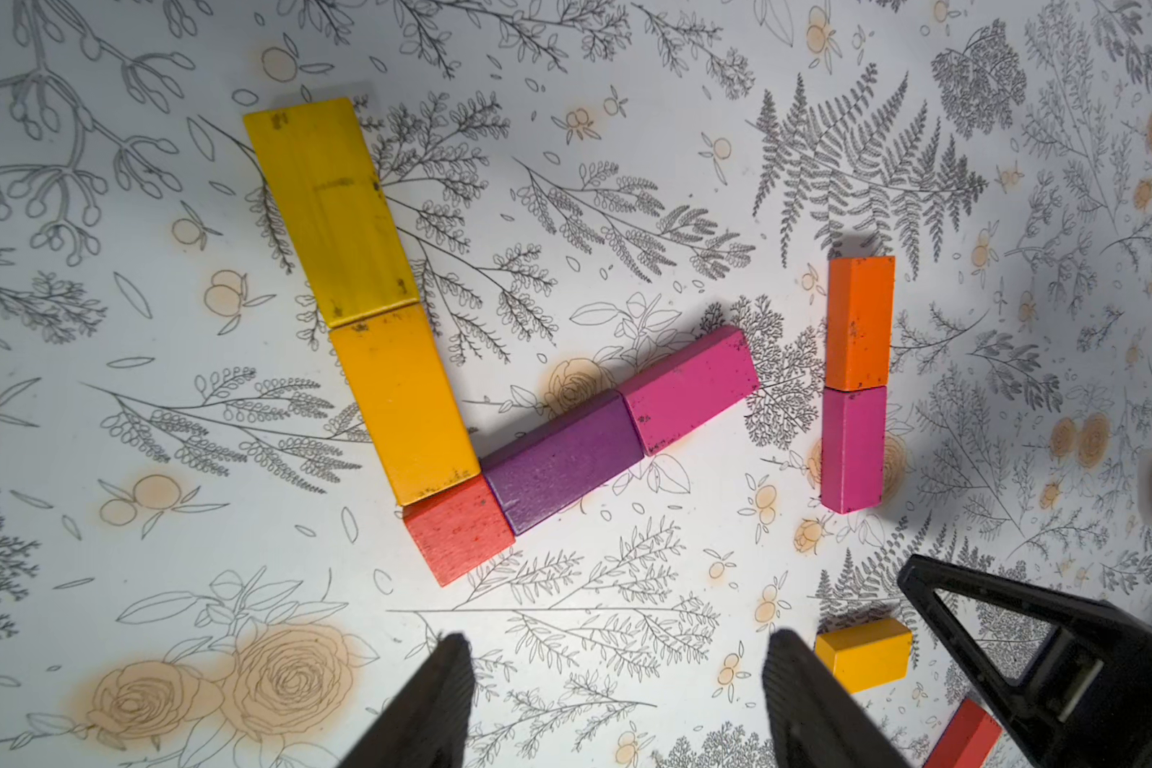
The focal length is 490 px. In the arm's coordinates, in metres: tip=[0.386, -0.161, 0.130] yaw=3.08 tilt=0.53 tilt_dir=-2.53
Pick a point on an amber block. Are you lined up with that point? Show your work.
Amber block: pixel (405, 404)
Spot straight below the gripper: (506, 486)
Error right in the image ≈ -0.032 m
Error up in the image ≈ 0.032 m
Image right, in the arm's axes = (cos(yaw), sin(yaw)) = (cos(3.08), sin(3.08)) = (-0.998, 0.062)
Image up, in the arm's axes = (-sin(yaw), cos(yaw)) = (-0.062, -0.998)
Move = error right * image right + error up * image up = -0.032 * (-0.998, 0.062) + 0.032 * (-0.062, -0.998) = (0.030, -0.034) m
Goal = tip + move = (0.386, -0.161) + (0.030, -0.034) = (0.416, -0.195) m
Length of the move = sqrt(0.030^2 + (-0.034)^2) = 0.045 m
Lined up (within 0.02 m)? 0.045 >= 0.02, so no
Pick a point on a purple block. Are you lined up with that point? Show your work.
Purple block: pixel (563, 462)
Spot straight below the gripper: (506, 486)
Error right in the image ≈ 0.023 m
Error up in the image ≈ 0.006 m
Image right, in the arm's axes = (cos(yaw), sin(yaw)) = (cos(3.08), sin(3.08)) = (-0.998, 0.062)
Image up, in the arm's axes = (-sin(yaw), cos(yaw)) = (-0.062, -0.998)
Move = error right * image right + error up * image up = 0.023 * (-0.998, 0.062) + 0.006 * (-0.062, -0.998) = (-0.023, -0.005) m
Goal = tip + move = (0.386, -0.161) + (-0.023, -0.005) = (0.363, -0.166) m
Length of the move = sqrt((-0.023)^2 + (-0.005)^2) = 0.024 m
Lined up (within 0.02 m)? 0.024 >= 0.02, so no
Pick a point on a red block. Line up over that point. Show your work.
Red block: pixel (459, 528)
Spot straight below the gripper: (506, 486)
Error right in the image ≈ -0.017 m
Error up in the image ≈ -0.012 m
Image right, in the arm's axes = (cos(yaw), sin(yaw)) = (cos(3.08), sin(3.08)) = (-0.998, 0.062)
Image up, in the arm's axes = (-sin(yaw), cos(yaw)) = (-0.062, -0.998)
Move = error right * image right + error up * image up = -0.017 * (-0.998, 0.062) + (-0.012) * (-0.062, -0.998) = (0.018, 0.011) m
Goal = tip + move = (0.386, -0.161) + (0.018, 0.011) = (0.404, -0.150) m
Length of the move = sqrt(0.018^2 + 0.011^2) = 0.021 m
Lined up before the move (within 0.02 m)? 0.021 >= 0.02, so no
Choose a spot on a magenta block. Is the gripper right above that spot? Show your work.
Magenta block: pixel (689, 389)
Spot straight below the gripper: (506, 486)
Error right in the image ≈ 0.077 m
Error up in the image ≈ 0.029 m
Image right, in the arm's axes = (cos(yaw), sin(yaw)) = (cos(3.08), sin(3.08)) = (-0.998, 0.062)
Image up, in the arm's axes = (-sin(yaw), cos(yaw)) = (-0.062, -0.998)
Move = error right * image right + error up * image up = 0.077 * (-0.998, 0.062) + 0.029 * (-0.062, -0.998) = (-0.079, -0.024) m
Goal = tip + move = (0.386, -0.161) + (-0.079, -0.024) = (0.307, -0.185) m
Length of the move = sqrt((-0.079)^2 + (-0.024)^2) = 0.083 m
Lined up (within 0.02 m)? 0.083 >= 0.02, so no
